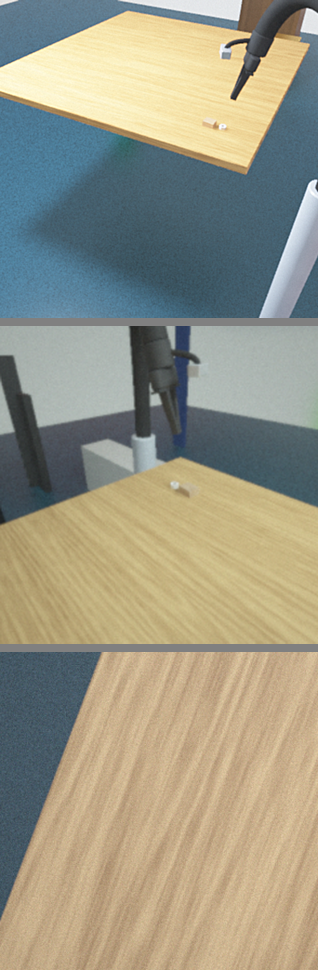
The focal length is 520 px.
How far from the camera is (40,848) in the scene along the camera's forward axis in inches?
10.88

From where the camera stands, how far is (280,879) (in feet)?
0.82

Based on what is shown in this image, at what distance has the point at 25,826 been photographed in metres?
1.27

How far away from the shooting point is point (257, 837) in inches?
10.03

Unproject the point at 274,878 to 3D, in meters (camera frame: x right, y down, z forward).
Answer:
(0.057, 0.034, 0.252)

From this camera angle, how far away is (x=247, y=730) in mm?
260

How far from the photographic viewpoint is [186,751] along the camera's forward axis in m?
0.27

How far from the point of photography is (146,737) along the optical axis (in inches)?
10.62

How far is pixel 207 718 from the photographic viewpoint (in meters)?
0.26

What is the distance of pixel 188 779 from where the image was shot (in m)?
0.26
